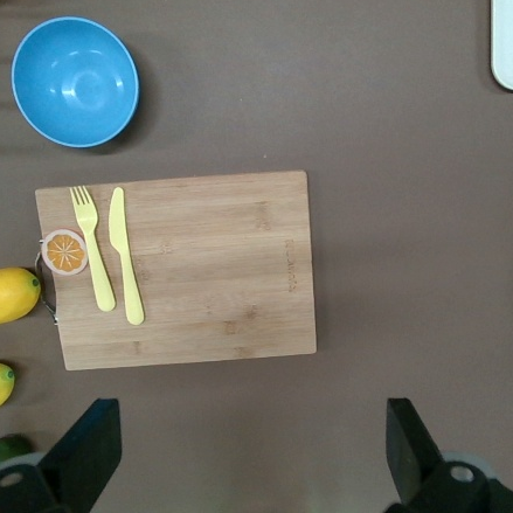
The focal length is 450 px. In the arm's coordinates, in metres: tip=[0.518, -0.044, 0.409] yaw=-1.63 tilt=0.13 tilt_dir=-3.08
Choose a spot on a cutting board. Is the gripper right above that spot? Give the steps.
Cutting board: at (221, 243)
Going straight down, the gripper lands at: (269, 217)
Error right in the image: about -0.059 m
Error up in the image: about -0.032 m
Image right, in the arm's axes = (cos(yaw), sin(yaw)) = (cos(-1.63), sin(-1.63)) = (-0.059, -0.998)
Image up, in the arm's axes = (-sin(yaw), cos(yaw)) = (0.998, -0.059)
Move = error right * image right + error up * image up = -0.059 * (-0.059, -0.998) + (-0.032) * (0.998, -0.059) = (-0.028, 0.061) m
Target = tip + move = (0.518, -0.044) + (-0.028, 0.061) = (0.490, 0.017) m
Distance to move = sqrt((-0.028)^2 + 0.061^2) = 0.067 m
Lined up (within 0.02 m)? 0.067 >= 0.02, so no
